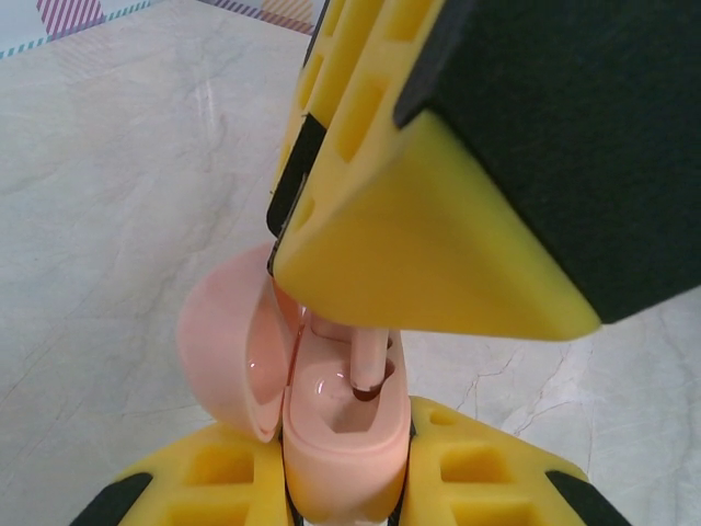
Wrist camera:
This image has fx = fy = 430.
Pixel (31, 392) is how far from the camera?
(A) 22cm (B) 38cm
A
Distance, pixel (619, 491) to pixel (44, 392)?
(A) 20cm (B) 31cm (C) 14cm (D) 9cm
B
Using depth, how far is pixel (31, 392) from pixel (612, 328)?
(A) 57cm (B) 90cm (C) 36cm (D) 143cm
C
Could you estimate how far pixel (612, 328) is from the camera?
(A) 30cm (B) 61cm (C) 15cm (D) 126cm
A
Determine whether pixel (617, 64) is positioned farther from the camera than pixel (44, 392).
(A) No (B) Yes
A
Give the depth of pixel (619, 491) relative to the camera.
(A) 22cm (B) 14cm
A
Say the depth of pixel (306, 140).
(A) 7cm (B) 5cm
A
